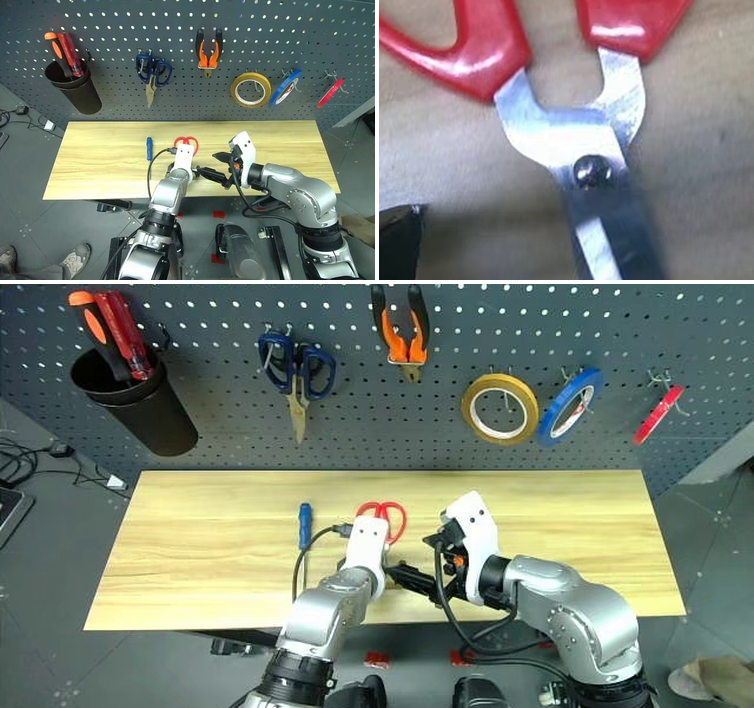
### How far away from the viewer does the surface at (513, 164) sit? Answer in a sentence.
The estimated depth of the surface at (513, 164) from the camera is 10.6 cm.

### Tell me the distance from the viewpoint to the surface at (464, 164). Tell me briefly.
The scene depth at the surface at (464, 164) is 10.6 cm.

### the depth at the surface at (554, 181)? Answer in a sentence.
The surface at (554, 181) lies at roughly 10.5 cm from the camera.

